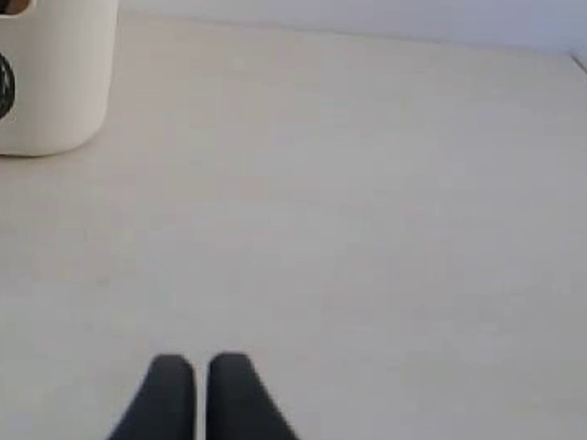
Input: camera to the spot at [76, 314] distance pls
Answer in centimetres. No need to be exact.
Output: In camera coordinates, the spot at [76, 314] has a depth of 37 centimetres.
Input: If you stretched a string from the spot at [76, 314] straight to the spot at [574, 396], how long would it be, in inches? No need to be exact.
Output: The real-world distance between the spot at [76, 314] and the spot at [574, 396] is approximately 9 inches.
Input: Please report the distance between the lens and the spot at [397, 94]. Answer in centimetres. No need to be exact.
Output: The z-distance from the camera to the spot at [397, 94] is 62 centimetres.
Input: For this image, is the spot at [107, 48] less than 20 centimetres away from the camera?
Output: no
